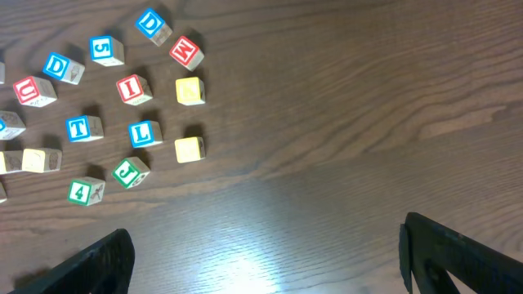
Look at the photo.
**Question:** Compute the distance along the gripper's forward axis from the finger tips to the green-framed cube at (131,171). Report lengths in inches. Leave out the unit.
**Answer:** 9

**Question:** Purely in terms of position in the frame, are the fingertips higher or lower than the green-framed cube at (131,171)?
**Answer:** lower

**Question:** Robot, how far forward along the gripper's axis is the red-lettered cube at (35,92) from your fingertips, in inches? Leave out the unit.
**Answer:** 11

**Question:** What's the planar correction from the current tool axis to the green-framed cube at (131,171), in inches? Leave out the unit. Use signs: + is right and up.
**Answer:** -7, -4

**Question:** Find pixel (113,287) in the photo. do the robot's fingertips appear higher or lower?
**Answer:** higher

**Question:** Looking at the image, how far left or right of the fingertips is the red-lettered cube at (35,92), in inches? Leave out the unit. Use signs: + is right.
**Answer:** -12

